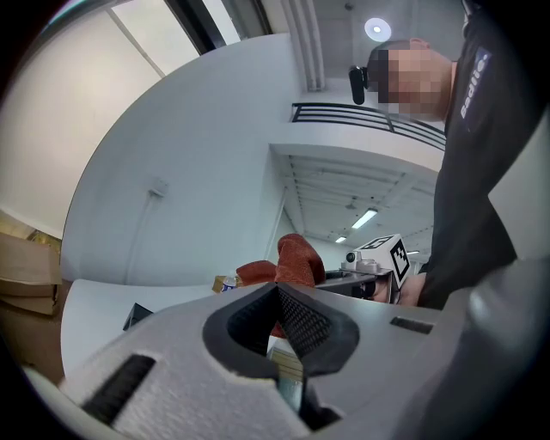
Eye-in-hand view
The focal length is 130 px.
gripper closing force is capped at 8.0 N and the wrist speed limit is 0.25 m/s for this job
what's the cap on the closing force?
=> the closing force is capped at 8.0 N.
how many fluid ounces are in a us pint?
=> there are 16 us fluid ounces in a us pint.
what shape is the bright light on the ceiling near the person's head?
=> round, like a disc
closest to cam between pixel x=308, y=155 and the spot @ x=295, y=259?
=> spot @ x=295, y=259
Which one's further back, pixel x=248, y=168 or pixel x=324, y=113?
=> pixel x=324, y=113
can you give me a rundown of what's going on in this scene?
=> a person in a dark top with a blurred-out face stands on the right, holding a device with a black and white marker on it. a gripper with dark ridged fingers fills the bottom of the view, with something reddish-brown just beyond it. behind them is a bright white room with a railing up high and ceiling lights.
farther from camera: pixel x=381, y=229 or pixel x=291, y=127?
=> pixel x=381, y=229
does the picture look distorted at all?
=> yes, it has a strong fisheye look with curved lines and dark corners.
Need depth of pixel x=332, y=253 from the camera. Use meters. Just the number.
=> 5.12
